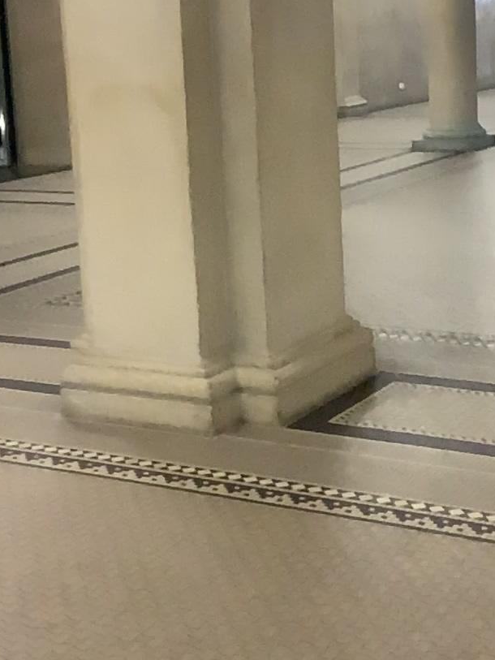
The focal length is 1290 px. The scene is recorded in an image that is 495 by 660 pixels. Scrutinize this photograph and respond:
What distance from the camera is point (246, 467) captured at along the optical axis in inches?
174

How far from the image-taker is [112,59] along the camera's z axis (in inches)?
191

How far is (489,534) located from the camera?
3800 millimetres

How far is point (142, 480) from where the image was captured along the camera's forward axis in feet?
14.5

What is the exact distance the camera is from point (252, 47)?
16.0ft

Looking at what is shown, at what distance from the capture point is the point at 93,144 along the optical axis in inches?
196

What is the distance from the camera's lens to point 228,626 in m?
3.35

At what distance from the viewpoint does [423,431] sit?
467 cm

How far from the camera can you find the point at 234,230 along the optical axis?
16.1 feet
